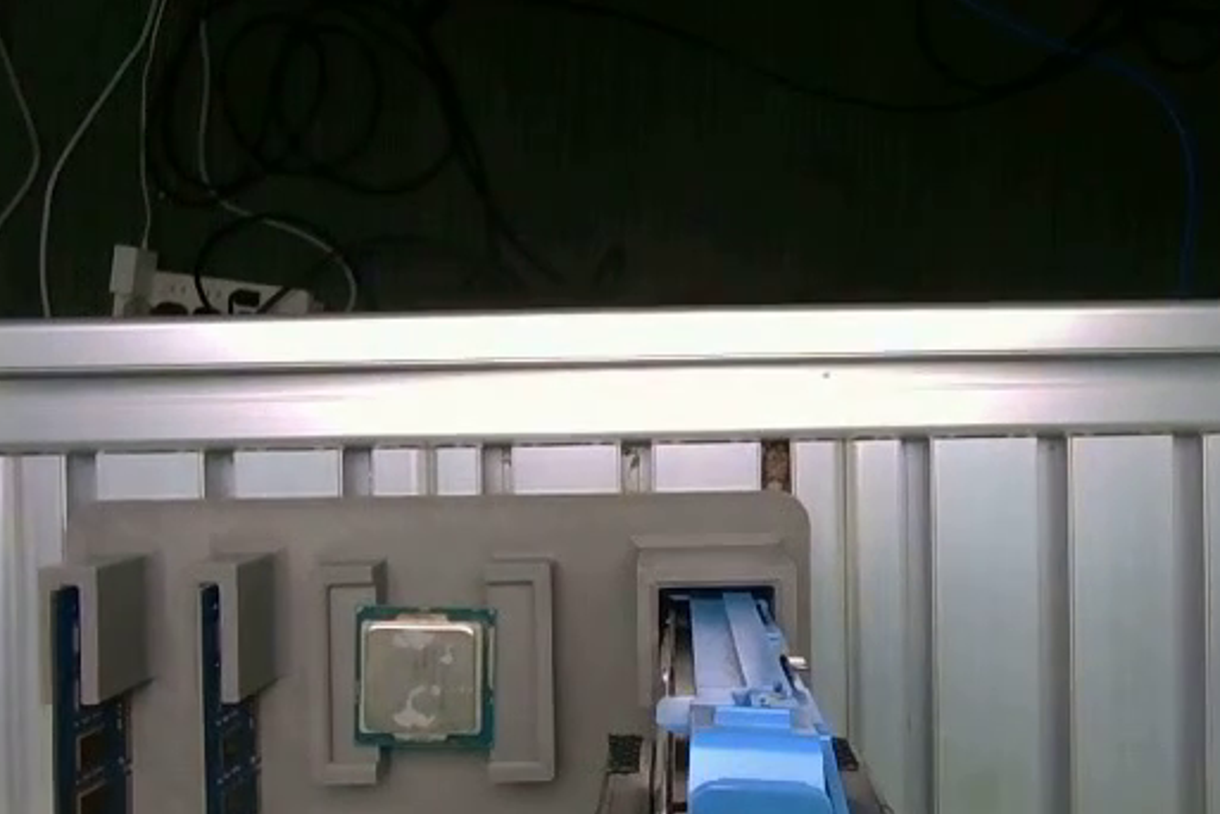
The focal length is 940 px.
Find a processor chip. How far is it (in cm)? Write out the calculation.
Location: (424, 679)
Opposite edges: (355, 676), (492, 679)
Size in the image = √((492 − 355)² + (679 − 676)²) = 137 px
Physical size ≈ 3.7 cm
Depth = focal length × physical size / size in the image = 940 × 3.7 / 137 = 25.4 cm
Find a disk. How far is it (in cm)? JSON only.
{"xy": [759, 796], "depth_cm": 11.9}
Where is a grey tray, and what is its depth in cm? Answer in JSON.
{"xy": [567, 541], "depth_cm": 26.1}
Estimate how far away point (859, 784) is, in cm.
13.1
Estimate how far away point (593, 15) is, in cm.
111.0
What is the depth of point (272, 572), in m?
0.256
